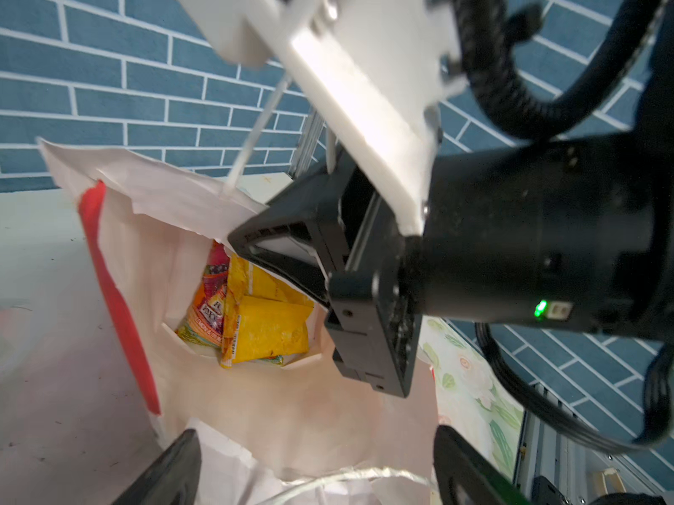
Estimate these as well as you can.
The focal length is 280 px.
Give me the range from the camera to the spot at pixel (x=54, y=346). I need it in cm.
26 cm

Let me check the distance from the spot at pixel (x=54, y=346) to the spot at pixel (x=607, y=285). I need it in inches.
16 in

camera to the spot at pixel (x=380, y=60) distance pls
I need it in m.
0.07 m

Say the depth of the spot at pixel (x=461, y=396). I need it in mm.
464 mm

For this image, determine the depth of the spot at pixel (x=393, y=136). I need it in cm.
8 cm

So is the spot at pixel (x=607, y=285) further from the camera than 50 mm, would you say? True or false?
true

